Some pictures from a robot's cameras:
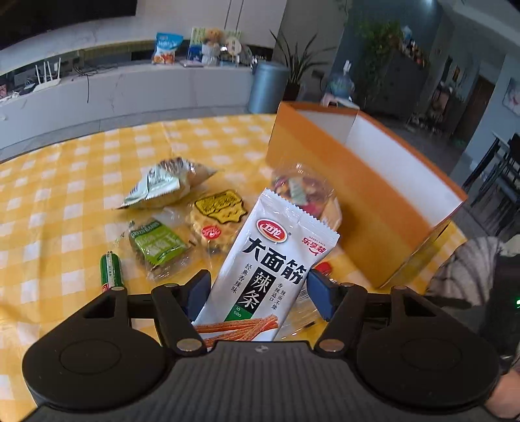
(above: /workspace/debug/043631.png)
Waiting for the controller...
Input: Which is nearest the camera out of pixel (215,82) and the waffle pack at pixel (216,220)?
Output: waffle pack at pixel (216,220)
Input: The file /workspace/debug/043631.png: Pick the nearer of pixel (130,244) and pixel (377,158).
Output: pixel (130,244)
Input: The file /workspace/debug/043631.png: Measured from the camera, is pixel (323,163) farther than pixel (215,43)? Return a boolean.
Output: false
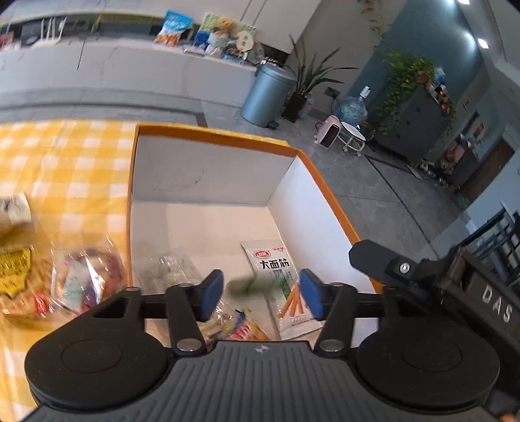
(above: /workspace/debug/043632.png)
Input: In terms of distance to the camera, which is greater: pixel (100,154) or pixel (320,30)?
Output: pixel (320,30)
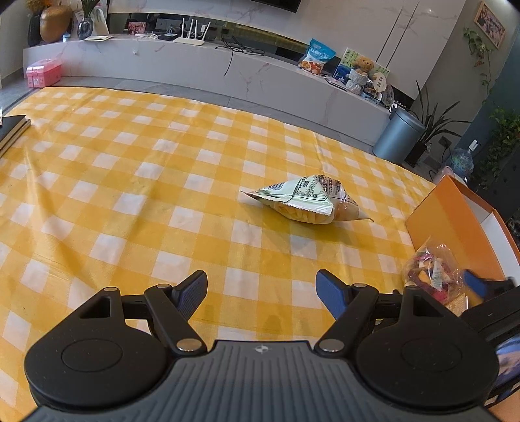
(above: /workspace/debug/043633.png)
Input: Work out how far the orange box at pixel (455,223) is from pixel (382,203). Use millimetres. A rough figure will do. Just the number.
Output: 134
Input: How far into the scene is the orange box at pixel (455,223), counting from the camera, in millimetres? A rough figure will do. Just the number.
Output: 239
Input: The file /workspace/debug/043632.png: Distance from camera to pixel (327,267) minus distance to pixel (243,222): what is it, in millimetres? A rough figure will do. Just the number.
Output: -57
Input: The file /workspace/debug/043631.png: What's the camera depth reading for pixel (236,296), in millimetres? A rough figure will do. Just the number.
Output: 129
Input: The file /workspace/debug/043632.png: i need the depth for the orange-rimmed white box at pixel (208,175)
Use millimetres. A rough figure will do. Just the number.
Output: 285
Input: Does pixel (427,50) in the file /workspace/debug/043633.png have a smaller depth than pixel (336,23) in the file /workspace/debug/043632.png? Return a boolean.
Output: true
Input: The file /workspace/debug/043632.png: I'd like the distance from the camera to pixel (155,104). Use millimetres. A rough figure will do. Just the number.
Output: 1185
